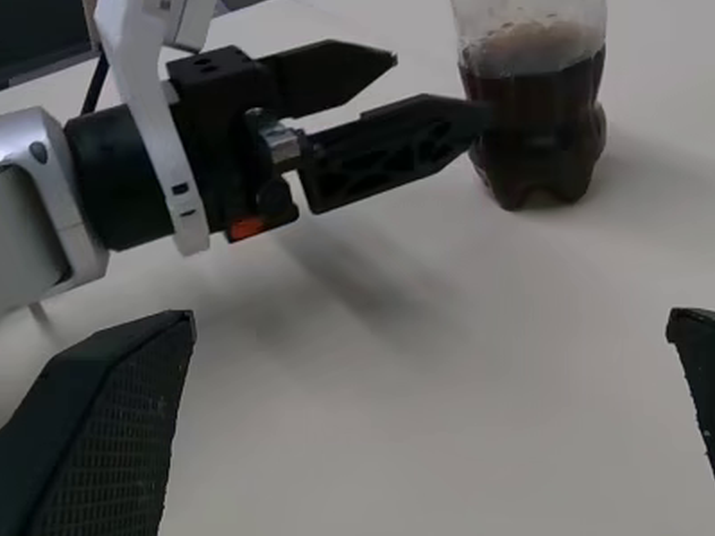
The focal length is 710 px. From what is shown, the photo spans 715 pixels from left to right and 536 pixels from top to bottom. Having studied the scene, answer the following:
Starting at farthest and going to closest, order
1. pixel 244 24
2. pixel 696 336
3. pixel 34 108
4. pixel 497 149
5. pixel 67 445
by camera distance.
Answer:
pixel 244 24 → pixel 497 149 → pixel 34 108 → pixel 696 336 → pixel 67 445

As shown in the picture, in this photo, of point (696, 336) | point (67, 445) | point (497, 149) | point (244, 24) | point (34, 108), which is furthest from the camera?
point (244, 24)

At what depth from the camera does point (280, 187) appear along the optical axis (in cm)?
24.1

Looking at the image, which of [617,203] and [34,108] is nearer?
[34,108]

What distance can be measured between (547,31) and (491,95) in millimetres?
33

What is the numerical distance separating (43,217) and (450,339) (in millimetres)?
145

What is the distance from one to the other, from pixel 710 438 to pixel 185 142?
0.184m

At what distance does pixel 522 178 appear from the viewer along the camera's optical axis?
0.987ft

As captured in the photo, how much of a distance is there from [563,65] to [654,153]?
8.6 centimetres

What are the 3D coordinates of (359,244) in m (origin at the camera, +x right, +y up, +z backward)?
(0.001, 0.010, -0.318)

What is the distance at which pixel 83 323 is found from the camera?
313mm

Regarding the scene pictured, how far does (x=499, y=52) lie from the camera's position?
27.4cm

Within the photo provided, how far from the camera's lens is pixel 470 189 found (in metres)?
0.335

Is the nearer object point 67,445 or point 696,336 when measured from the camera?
point 67,445

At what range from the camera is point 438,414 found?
231 millimetres

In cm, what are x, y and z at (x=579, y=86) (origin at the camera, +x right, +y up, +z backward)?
(8.9, 7.2, -28.0)

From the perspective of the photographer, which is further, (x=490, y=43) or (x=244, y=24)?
(x=244, y=24)

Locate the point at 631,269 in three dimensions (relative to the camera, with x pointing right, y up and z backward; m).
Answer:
(0.105, -0.001, -0.269)

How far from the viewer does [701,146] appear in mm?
325

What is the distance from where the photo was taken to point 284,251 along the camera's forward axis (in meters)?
0.325

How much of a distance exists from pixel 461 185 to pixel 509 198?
0.035 metres

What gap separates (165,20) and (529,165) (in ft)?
0.530

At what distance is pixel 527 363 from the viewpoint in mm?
242
